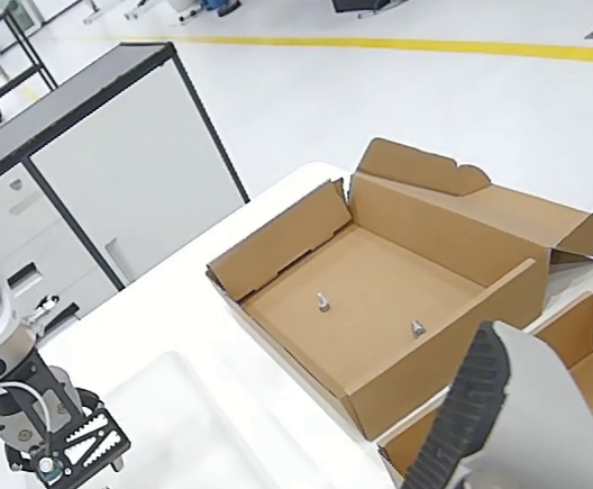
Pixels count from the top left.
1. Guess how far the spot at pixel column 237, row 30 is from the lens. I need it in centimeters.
473.6 cm.
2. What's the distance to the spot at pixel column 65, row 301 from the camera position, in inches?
47.2 in.
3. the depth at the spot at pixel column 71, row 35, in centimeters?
518.4 cm.
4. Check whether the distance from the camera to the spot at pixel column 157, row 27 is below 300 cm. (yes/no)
No.
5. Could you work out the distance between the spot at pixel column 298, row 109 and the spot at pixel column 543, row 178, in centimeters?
152.1 cm.
